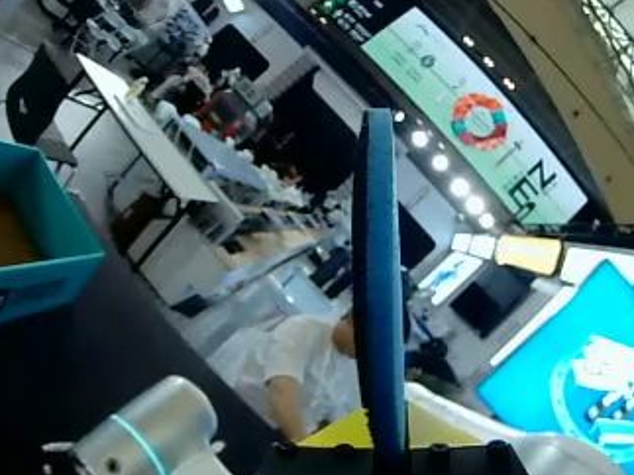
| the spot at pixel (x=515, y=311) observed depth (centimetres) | 515.4 |
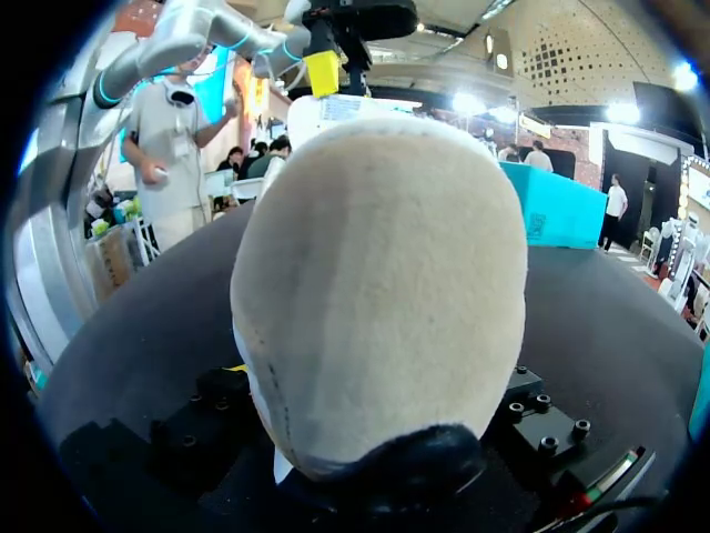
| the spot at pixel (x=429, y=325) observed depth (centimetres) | 4.4 |
